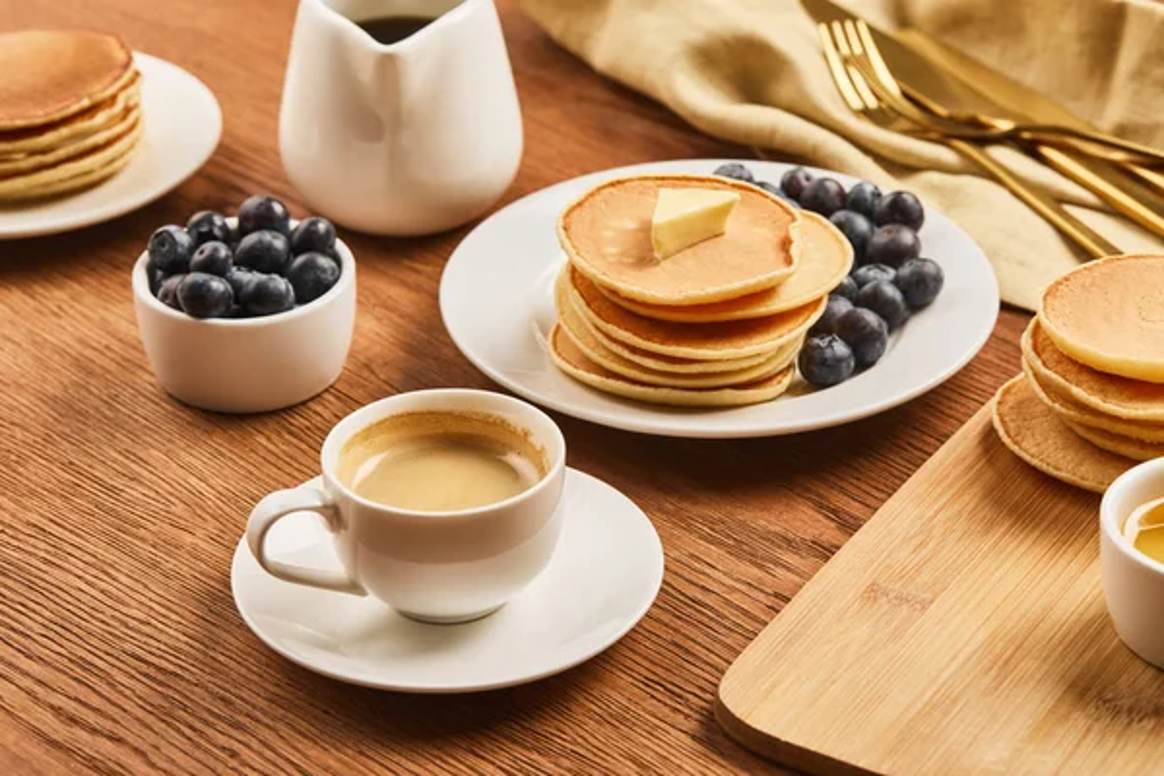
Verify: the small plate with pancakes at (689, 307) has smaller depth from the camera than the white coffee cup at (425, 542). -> No
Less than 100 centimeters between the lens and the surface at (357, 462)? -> Yes
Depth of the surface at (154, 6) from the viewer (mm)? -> 1136 millimeters
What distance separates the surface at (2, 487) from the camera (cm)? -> 79.7 centimeters
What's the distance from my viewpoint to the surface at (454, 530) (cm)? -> 69.3 centimeters
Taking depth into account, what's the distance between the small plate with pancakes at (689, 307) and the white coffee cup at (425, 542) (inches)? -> 6.1 inches
